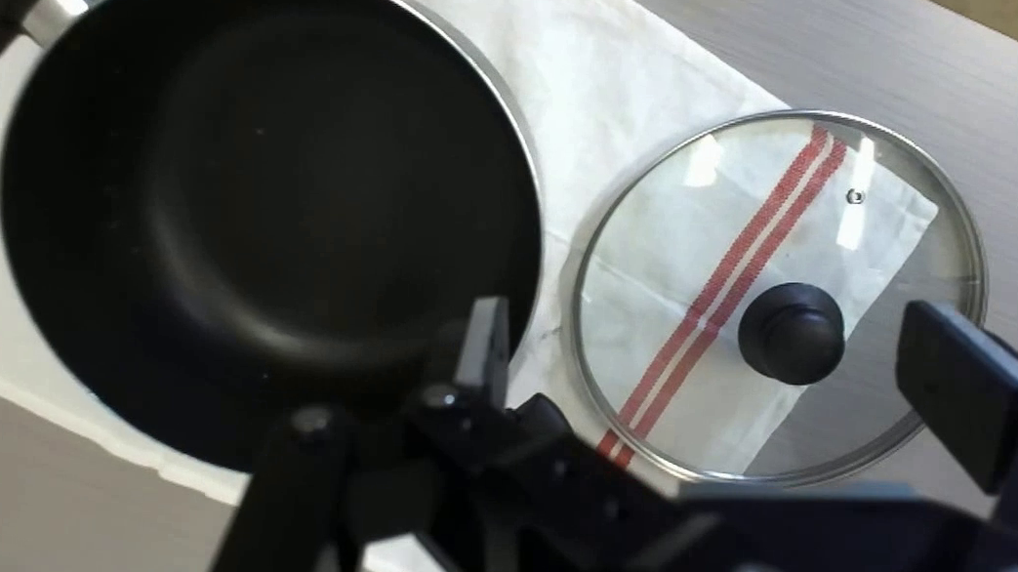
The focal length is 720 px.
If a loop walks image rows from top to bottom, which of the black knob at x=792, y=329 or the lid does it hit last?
the black knob

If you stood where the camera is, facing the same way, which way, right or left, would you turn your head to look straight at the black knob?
right

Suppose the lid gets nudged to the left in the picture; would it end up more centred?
yes

